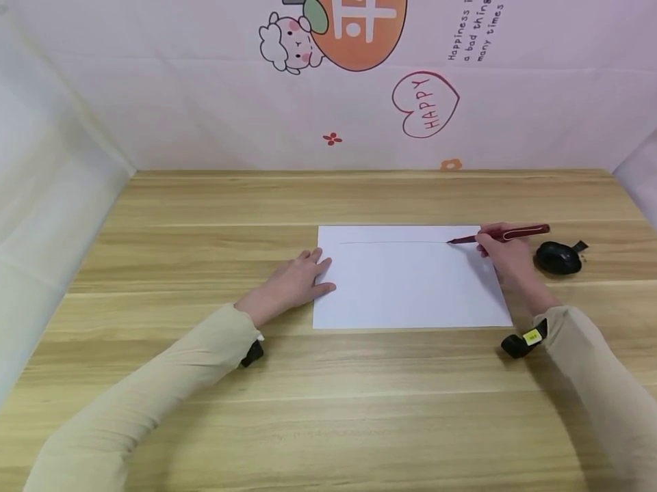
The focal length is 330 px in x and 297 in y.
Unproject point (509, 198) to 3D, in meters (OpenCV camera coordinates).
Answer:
(0.358, -0.104, 0.613)

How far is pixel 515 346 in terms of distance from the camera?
0.40 metres

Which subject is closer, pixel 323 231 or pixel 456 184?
pixel 323 231

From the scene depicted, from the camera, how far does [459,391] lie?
0.41 m

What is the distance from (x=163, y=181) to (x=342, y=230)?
0.37 metres

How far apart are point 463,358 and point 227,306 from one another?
1.045 feet

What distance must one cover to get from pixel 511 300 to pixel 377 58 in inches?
17.24

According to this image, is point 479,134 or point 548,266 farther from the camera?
point 479,134

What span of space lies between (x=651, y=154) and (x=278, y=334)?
31.65 inches

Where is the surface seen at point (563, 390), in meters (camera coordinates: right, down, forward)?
(0.308, 0.212, 0.400)

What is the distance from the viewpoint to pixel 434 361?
16.99 inches

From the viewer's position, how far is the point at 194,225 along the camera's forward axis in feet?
1.96

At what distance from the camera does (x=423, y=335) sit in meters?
0.45

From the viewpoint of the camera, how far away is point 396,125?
56.6 centimetres

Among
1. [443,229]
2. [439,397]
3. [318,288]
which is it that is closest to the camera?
[439,397]

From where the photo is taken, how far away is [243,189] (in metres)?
0.65

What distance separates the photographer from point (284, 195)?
636 millimetres

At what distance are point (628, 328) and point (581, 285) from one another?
0.09 meters

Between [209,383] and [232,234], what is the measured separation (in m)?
0.29

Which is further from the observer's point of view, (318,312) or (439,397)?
(318,312)

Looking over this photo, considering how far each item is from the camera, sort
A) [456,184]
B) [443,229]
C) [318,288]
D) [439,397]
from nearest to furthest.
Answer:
[439,397] → [318,288] → [443,229] → [456,184]

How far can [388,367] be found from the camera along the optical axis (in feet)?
1.42

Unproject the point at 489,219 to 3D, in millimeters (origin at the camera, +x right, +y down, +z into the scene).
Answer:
(301, -55, 583)
